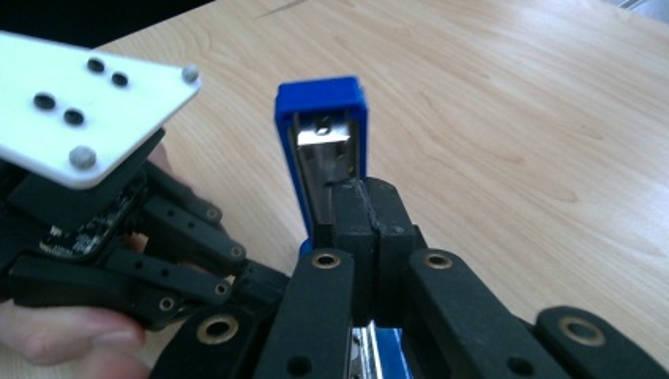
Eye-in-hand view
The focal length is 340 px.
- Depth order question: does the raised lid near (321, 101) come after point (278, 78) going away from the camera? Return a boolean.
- False
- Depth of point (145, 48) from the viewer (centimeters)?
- 35.8 centimeters
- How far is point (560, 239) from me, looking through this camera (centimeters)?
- 20.6 centimeters
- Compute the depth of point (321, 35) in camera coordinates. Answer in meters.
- 0.350 meters
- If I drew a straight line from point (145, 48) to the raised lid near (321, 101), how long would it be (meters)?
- 0.349 meters
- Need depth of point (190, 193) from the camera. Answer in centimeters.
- 16.0 centimeters
